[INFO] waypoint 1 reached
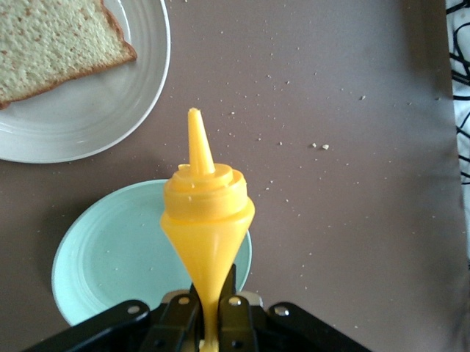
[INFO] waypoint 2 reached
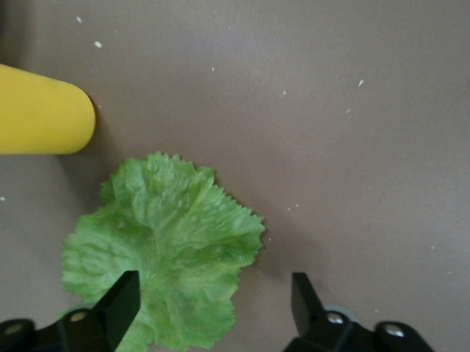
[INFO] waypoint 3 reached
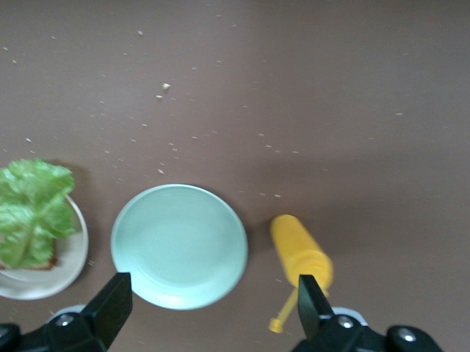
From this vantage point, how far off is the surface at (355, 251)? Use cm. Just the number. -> 45.2
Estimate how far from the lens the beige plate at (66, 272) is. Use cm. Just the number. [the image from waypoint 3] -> 43.0
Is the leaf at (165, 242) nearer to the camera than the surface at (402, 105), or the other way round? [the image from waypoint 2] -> surface at (402, 105)
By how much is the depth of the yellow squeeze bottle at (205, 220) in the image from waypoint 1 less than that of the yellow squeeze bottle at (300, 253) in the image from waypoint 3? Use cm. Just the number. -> 18.9
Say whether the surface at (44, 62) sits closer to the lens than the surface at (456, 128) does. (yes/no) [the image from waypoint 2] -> no
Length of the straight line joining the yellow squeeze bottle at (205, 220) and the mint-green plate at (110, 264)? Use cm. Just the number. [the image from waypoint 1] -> 21.8
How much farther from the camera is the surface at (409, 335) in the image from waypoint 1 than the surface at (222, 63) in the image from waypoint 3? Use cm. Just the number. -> 16.4
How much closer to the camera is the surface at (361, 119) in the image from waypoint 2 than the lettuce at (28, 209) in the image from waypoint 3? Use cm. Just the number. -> 23.3
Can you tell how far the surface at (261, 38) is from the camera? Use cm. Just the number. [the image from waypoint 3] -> 39.4
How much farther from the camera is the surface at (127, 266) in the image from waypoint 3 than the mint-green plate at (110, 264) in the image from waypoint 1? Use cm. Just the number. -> 13.9
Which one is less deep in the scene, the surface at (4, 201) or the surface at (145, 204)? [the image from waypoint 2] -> surface at (145, 204)
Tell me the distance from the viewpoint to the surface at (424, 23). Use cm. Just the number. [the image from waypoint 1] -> 35.3
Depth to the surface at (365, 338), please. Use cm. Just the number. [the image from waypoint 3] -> 9.9
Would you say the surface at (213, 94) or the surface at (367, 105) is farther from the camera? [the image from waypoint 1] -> surface at (367, 105)
